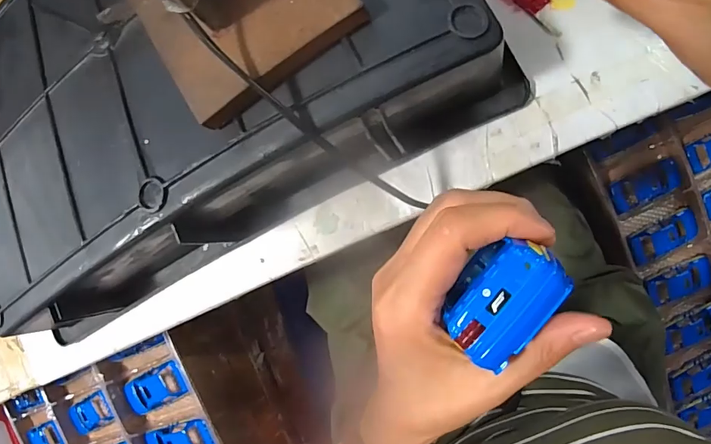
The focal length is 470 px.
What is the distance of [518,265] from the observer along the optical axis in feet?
0.509

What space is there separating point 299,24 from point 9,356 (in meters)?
0.486

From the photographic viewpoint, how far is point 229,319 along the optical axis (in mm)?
635

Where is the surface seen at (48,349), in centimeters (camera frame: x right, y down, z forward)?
(-32.1, 12.5, 39.5)

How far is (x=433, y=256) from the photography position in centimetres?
16.9

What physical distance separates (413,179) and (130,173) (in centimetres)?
17.9

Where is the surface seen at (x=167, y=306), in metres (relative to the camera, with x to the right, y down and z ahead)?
(-0.155, 0.067, 0.357)

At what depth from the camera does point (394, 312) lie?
0.176m

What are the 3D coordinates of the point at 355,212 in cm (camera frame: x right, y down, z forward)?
(0.0, -0.6, 31.5)

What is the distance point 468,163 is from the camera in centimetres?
29.8

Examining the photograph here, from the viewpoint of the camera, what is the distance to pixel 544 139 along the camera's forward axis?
288mm

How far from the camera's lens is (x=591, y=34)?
0.276 metres

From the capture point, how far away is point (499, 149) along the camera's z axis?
293 millimetres

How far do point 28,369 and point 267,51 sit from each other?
0.438 meters

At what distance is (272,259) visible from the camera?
32.9cm
